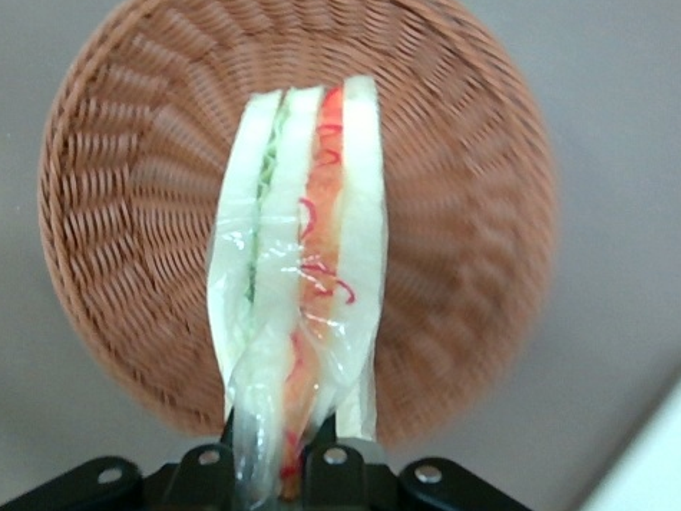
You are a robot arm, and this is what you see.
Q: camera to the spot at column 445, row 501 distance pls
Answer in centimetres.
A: Roughly 10.2 centimetres.
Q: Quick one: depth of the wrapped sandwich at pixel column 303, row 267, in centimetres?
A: Roughly 15.5 centimetres.
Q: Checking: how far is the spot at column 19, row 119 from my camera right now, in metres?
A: Roughly 0.369 metres.
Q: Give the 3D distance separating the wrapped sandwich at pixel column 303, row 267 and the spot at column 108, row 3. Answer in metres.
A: Roughly 0.287 metres.
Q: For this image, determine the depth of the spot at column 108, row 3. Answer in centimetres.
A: Roughly 34.6 centimetres.
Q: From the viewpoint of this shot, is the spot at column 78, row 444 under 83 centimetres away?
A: Yes.
